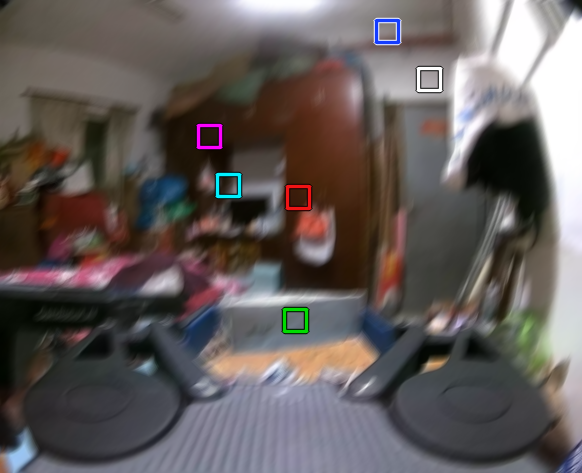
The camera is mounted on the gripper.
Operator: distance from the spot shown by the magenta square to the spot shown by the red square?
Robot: Roughly 1.41 metres
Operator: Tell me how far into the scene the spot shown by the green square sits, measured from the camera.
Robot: Roughly 0.12 metres
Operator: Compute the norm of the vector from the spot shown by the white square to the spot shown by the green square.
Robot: Roughly 3.10 metres
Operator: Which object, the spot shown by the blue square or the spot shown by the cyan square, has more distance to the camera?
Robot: The spot shown by the cyan square
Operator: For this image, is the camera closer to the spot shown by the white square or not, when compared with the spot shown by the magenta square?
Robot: Yes
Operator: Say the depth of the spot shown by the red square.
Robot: Roughly 2.51 metres
